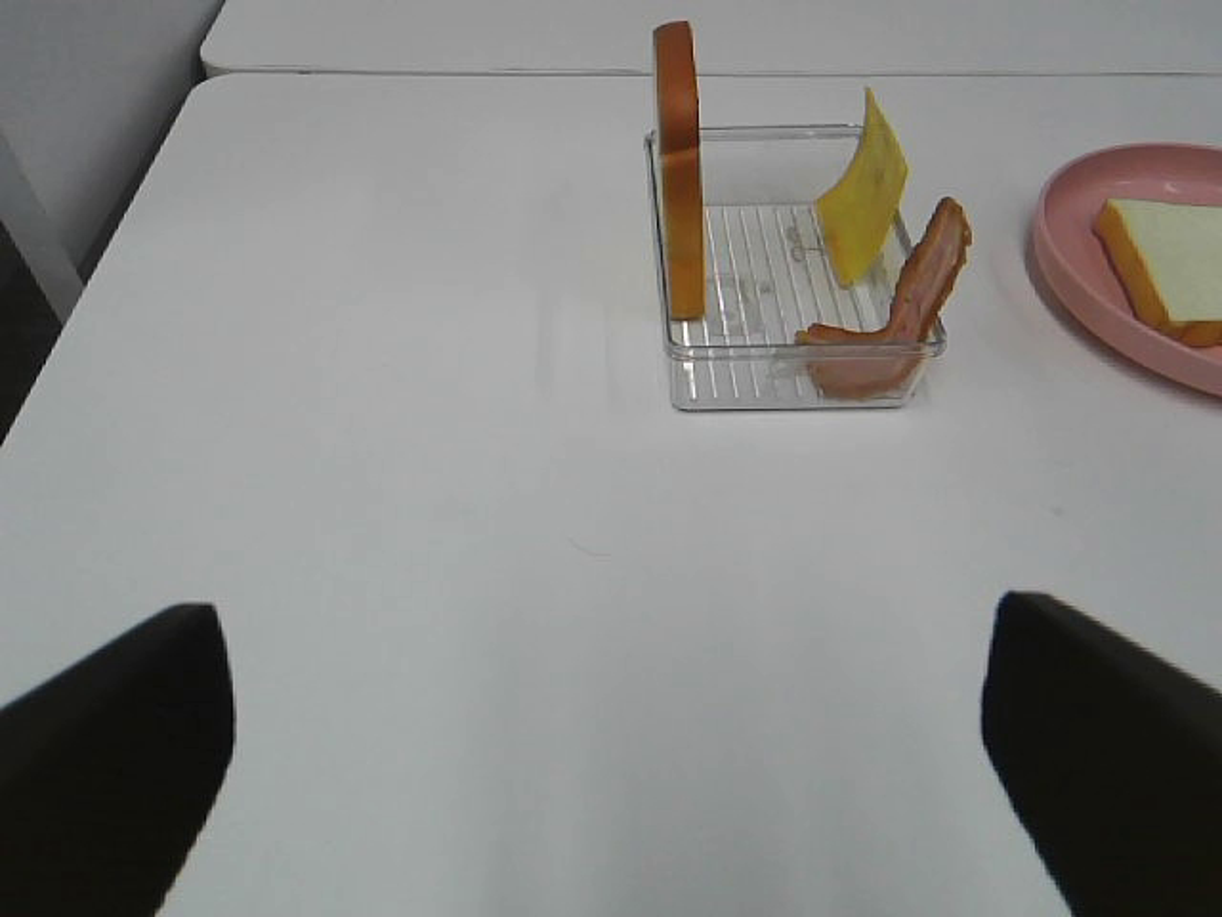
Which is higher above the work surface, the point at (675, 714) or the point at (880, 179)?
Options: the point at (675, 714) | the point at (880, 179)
the point at (880, 179)
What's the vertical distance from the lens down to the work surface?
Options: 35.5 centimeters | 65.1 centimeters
35.5 centimeters
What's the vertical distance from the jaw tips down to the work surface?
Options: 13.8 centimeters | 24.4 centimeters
24.4 centimeters
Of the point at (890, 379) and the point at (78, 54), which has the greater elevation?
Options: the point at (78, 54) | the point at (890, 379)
the point at (78, 54)
